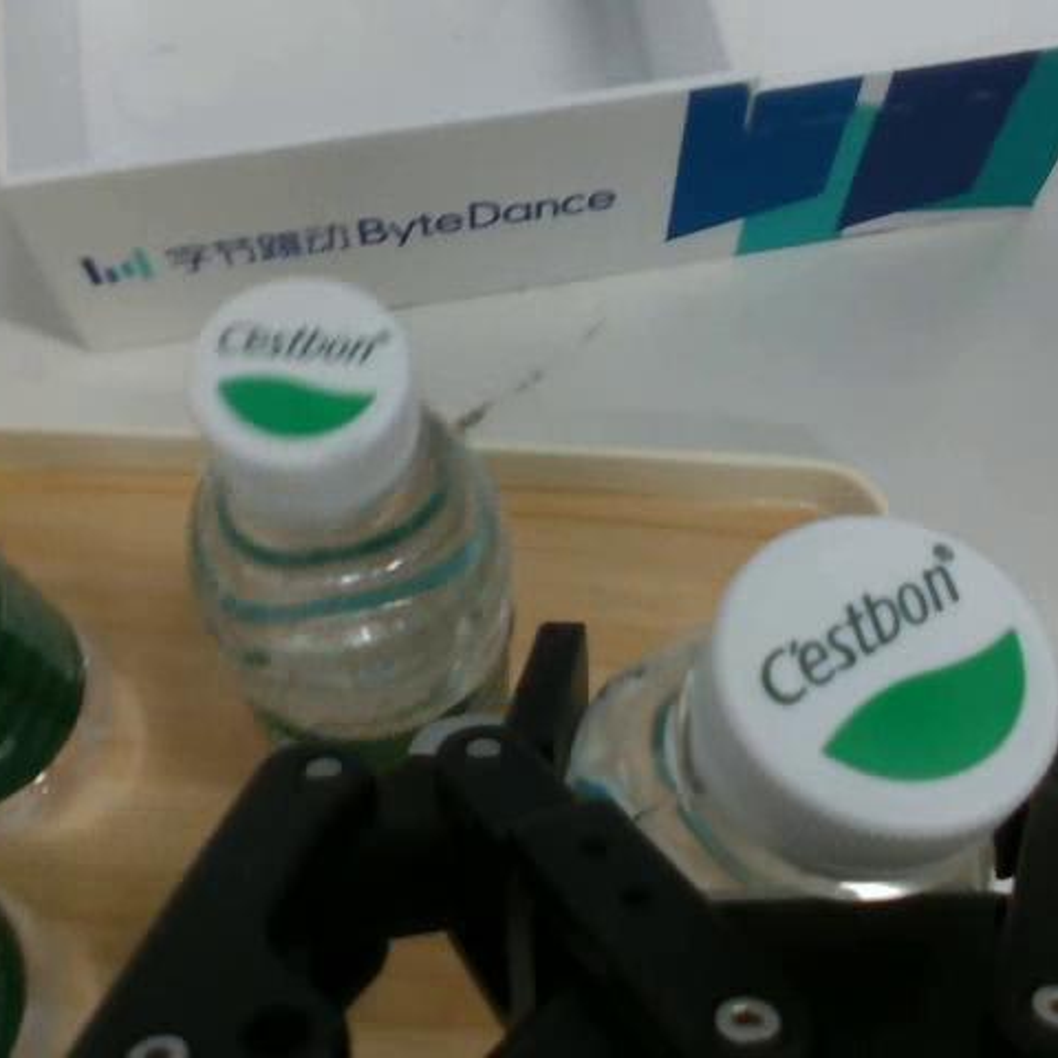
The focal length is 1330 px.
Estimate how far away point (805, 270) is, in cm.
42.1
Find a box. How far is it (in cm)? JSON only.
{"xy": [463, 192], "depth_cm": 36.9}
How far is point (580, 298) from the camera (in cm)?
41.7
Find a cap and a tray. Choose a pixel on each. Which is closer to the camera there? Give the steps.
Cap: pixel (880, 699), depth ≈ 12.9 cm
Tray: pixel (629, 538), depth ≈ 37.8 cm
Comparison: 12.9 < 37.8
Closer to the camera: cap
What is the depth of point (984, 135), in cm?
39.0
